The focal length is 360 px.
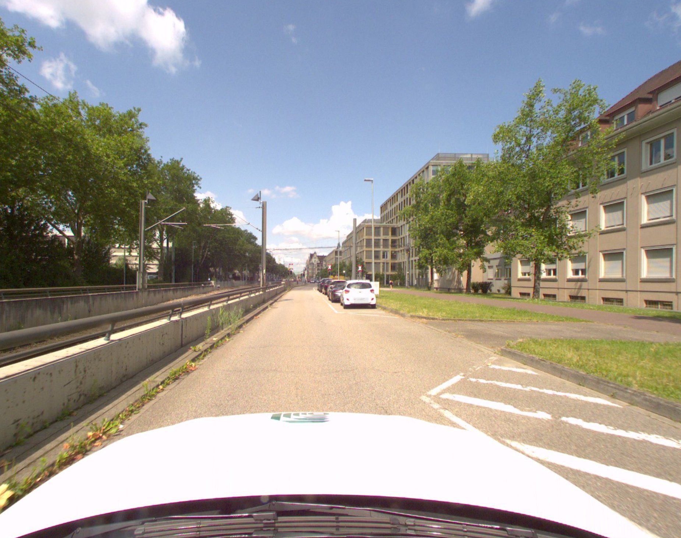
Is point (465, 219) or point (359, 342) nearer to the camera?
point (359, 342)

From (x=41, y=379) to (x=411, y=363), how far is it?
542cm

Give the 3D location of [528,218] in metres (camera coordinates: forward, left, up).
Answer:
(27.97, -13.25, 3.60)

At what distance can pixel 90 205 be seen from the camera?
30155 millimetres

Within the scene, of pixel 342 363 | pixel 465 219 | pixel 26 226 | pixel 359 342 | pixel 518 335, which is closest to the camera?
pixel 342 363

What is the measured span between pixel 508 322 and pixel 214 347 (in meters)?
10.3

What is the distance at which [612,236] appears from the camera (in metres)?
29.3

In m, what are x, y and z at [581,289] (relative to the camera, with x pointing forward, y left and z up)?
(32.08, -19.32, -1.71)

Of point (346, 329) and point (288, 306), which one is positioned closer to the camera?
point (346, 329)

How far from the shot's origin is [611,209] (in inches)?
1168

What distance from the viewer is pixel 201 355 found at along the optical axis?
6.82 metres

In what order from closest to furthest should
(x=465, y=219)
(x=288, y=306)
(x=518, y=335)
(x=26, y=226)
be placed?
(x=518, y=335), (x=288, y=306), (x=26, y=226), (x=465, y=219)

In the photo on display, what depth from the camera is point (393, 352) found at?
7.61 m

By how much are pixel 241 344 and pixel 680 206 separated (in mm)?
28461

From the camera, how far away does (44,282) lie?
2660 cm

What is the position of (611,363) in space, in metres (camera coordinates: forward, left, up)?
(6.22, -4.18, -1.48)

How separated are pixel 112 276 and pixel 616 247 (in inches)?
1812

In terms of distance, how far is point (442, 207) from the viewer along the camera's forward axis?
40.8 meters

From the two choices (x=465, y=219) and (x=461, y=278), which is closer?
(x=465, y=219)

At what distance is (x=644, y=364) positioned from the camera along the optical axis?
6454 mm

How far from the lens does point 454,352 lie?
7.73 m

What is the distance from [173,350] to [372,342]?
4.54 meters

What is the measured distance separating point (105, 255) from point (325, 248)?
107ft
